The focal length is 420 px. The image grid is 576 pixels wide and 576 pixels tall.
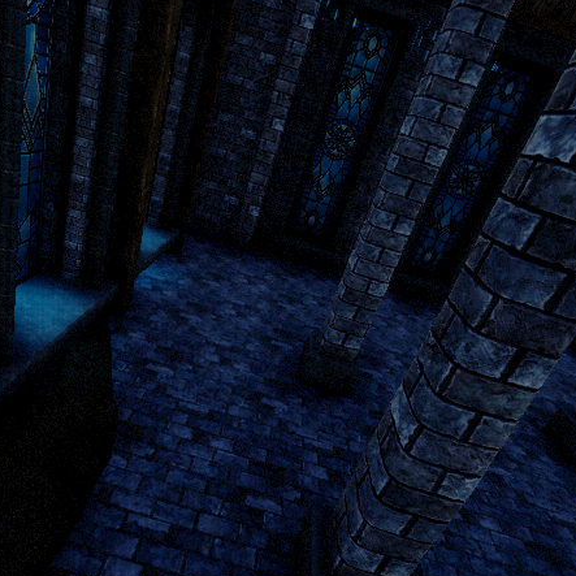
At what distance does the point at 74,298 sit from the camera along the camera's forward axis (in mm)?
4745

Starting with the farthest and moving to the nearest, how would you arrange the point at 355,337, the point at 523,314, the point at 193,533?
the point at 355,337
the point at 193,533
the point at 523,314

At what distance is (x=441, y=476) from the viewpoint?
2401mm

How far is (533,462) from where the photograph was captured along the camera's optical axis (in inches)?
231

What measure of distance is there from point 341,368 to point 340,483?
5.21 feet

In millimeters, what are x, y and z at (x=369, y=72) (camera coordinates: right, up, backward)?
(1703, 4569, -9119)

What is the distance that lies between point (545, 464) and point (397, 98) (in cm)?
729

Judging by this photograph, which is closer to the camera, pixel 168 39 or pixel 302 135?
pixel 168 39

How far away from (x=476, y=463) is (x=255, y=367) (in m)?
3.75

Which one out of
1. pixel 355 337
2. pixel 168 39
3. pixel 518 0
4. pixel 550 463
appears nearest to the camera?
pixel 168 39

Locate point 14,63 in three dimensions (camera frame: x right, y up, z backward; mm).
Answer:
(-1749, 1432, -2593)

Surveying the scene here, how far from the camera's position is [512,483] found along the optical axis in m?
5.31

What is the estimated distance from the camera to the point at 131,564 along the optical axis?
2955mm

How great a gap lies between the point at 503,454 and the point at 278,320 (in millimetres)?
3853

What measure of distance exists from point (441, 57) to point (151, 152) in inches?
133

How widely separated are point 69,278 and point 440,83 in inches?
183

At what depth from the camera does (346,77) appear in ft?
30.1

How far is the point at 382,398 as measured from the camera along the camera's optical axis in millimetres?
6111

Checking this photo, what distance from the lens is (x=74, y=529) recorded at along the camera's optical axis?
3.04m

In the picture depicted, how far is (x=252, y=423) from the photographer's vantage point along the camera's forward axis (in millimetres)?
4749

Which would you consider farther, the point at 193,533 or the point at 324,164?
the point at 324,164

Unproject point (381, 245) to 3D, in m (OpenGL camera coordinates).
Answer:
(1.10, 0.50, -5.06)
